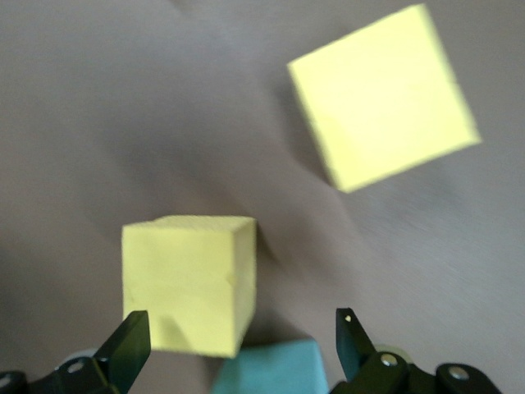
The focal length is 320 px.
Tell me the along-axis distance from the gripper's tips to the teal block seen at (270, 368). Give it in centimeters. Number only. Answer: 1.6
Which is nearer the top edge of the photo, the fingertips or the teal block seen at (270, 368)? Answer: the fingertips
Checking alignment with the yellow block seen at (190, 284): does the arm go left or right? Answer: left
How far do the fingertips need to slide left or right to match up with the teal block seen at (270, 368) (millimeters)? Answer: right by 14
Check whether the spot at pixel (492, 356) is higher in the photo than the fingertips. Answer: no
